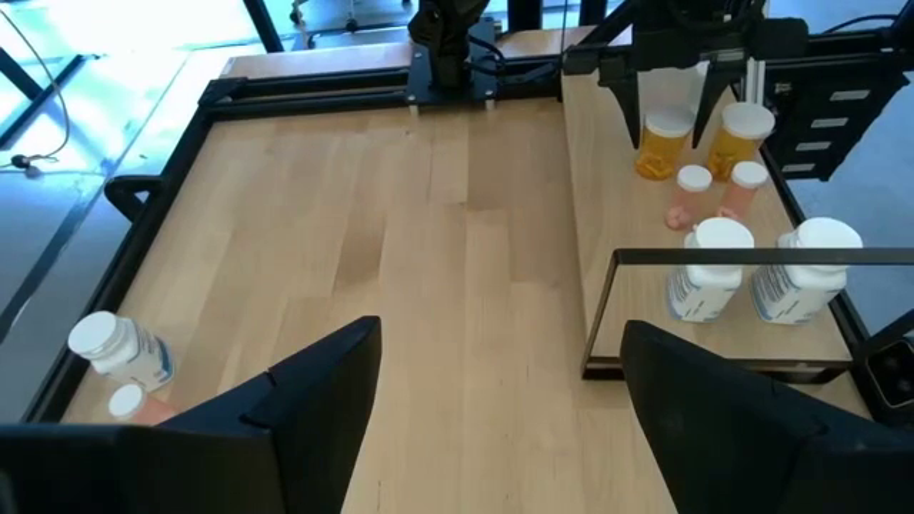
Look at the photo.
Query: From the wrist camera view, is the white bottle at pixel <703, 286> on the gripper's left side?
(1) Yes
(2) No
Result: 2
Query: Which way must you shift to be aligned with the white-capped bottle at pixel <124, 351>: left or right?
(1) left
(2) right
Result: 1
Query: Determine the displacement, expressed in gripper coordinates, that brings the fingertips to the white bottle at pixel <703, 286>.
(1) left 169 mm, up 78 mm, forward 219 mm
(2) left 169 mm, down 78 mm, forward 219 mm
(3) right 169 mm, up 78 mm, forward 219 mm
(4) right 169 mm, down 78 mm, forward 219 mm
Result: 4
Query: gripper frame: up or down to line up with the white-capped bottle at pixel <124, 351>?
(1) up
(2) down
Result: 2
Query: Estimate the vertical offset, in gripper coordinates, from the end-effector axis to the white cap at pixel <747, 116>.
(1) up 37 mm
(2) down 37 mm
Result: 1
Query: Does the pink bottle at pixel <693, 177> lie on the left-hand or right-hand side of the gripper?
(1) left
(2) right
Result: 2
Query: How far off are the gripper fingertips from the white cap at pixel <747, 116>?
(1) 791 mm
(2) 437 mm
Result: 2
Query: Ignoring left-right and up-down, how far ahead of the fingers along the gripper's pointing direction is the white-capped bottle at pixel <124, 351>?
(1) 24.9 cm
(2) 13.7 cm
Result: 1
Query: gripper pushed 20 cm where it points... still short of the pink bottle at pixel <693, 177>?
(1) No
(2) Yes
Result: 2
